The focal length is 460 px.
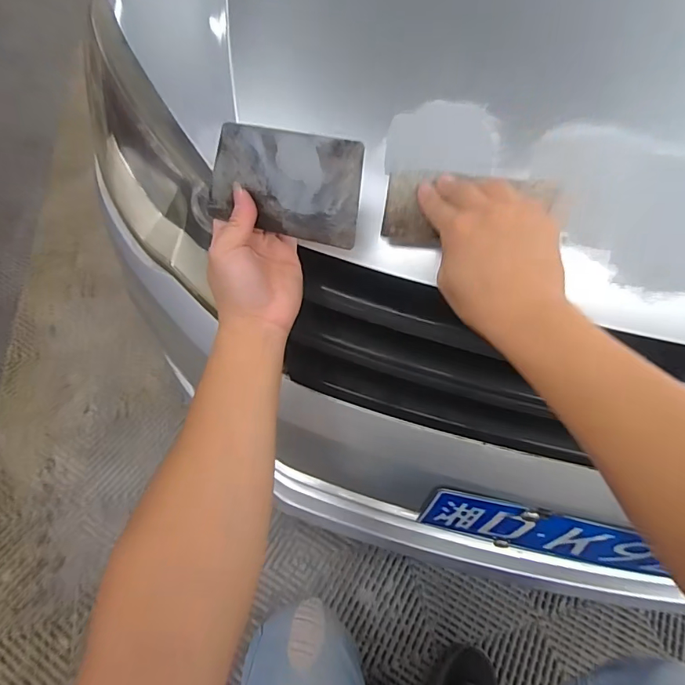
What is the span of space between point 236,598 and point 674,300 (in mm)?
378

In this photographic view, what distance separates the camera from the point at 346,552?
91.5cm

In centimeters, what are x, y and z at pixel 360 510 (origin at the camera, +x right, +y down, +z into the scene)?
(2.9, 26.8, 74.0)

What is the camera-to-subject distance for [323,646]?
24.89 inches

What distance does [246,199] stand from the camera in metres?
0.353

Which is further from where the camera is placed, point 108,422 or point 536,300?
point 108,422

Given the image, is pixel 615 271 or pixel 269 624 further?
pixel 269 624

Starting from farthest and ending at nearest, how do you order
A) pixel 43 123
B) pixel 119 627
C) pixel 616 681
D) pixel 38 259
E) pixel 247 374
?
pixel 43 123
pixel 38 259
pixel 616 681
pixel 247 374
pixel 119 627

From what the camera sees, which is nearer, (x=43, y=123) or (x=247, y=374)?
(x=247, y=374)

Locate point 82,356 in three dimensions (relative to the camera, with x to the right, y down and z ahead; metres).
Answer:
(-0.662, 0.037, 1.182)

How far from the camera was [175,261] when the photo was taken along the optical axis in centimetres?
55.4

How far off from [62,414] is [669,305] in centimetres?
115.3

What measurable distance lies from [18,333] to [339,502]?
3.184 ft

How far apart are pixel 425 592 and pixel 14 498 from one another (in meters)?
0.836

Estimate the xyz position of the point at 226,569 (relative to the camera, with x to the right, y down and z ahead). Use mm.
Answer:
(-67, 132, 270)

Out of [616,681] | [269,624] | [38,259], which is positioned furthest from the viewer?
[38,259]

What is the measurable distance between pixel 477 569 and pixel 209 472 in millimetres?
796

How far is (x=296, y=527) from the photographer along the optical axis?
3.068 feet

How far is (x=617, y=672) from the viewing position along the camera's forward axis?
495 mm

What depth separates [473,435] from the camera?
45.4 cm

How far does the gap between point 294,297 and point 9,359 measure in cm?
108.1

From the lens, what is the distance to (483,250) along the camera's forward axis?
29.5 cm

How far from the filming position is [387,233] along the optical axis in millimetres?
358
